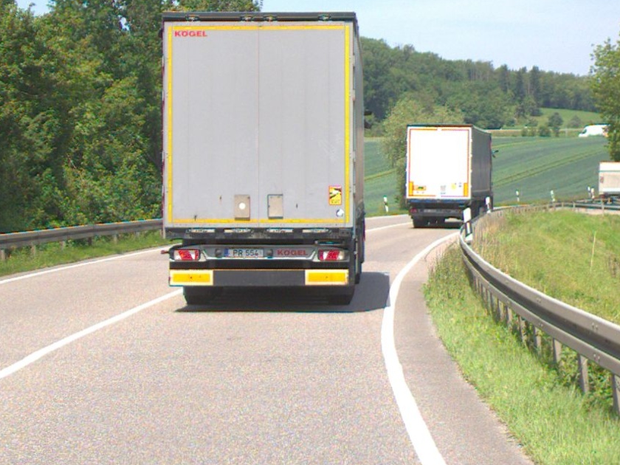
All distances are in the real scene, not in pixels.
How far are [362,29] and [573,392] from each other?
15.3 m

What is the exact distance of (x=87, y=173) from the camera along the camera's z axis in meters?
75.4

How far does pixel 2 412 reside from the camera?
710 inches

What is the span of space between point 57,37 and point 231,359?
39041 mm

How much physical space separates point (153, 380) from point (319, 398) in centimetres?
234

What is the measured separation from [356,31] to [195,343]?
26.3 ft

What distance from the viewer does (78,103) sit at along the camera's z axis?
7484 centimetres

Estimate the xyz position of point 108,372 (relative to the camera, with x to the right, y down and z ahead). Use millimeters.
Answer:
(-1768, 1216, 22094)

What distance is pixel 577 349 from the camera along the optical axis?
64.9ft

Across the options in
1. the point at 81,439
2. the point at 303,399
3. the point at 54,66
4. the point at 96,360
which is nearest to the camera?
the point at 81,439

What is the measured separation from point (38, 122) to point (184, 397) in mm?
45287

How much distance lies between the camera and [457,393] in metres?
19.7

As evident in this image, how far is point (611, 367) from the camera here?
18.0 meters

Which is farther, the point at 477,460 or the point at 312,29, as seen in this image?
the point at 312,29

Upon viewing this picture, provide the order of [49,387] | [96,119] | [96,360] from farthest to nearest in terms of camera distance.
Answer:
[96,119] → [96,360] → [49,387]

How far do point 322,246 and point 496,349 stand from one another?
1030 cm

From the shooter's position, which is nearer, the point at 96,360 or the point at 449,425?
the point at 449,425

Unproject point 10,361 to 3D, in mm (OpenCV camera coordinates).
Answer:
(-2755, 1177, 23257)

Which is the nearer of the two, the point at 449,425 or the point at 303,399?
the point at 449,425

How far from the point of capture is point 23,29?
62241mm

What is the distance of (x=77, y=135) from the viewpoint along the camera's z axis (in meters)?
74.1

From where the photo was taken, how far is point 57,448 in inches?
611

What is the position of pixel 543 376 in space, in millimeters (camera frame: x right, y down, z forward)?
(1784, 1098, 19369)
